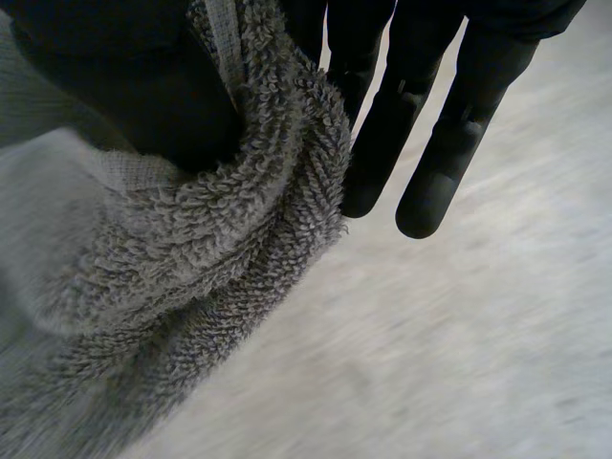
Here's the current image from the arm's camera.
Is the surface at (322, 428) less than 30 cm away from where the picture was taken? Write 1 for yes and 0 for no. 0
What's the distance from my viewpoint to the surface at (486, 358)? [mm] ~573 mm
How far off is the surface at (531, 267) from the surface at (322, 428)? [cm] ~43.0 cm
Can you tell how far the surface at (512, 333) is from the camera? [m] ~0.596 m
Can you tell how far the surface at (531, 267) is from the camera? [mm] ~631 mm
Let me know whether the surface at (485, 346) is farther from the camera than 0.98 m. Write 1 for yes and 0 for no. 0
